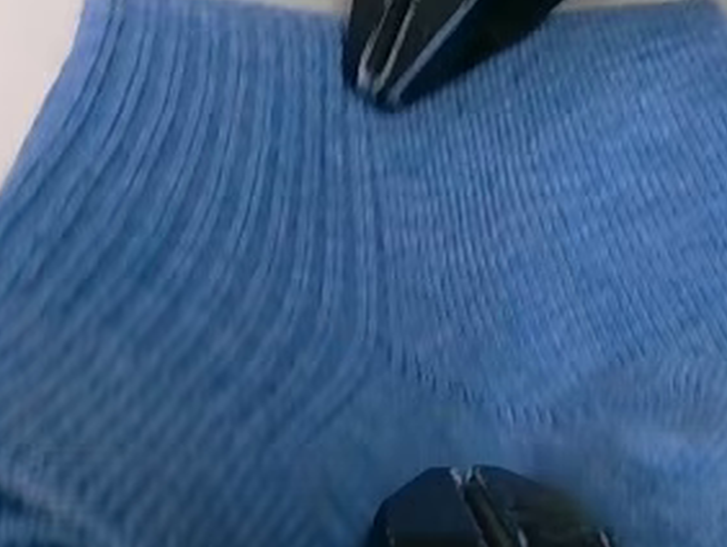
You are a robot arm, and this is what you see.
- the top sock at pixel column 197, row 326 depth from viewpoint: 9.6 cm
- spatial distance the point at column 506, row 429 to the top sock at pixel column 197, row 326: 3.2 cm
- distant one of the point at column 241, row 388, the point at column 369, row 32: The point at column 369, row 32
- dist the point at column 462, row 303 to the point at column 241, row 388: 2.7 cm
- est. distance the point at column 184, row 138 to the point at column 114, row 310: 2.3 cm
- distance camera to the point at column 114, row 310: 9.4 cm
